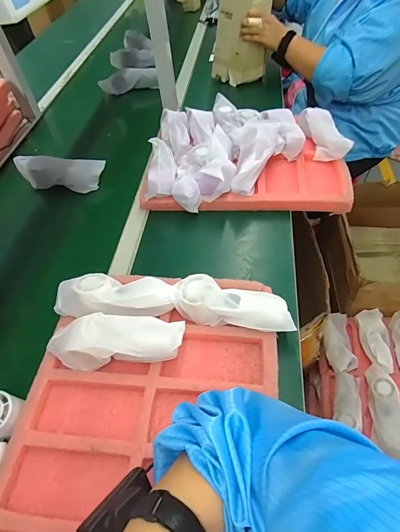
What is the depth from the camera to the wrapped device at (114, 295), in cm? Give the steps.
Edge pixels: (56, 297), (172, 295)
Physical size parallel to the image plane ≈ 17.8 cm
Apparent size = √((172 - 56)² + (297 - 295)²) = 116 px
Focal length ≈ 330 px
Distance from the camera = focal length · physical size / apparent size = 330 · 17.8 / 116 = 50.6 cm
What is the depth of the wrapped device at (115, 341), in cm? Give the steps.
Edge pixels: (48, 341), (181, 341)
Physical size parallel to the image plane ≈ 18.8 cm
Apparent size = 181 - 48 = 133 px
Distance from the camera = focal length · physical size / apparent size = 330 · 18.8 / 133 = 46.6 cm
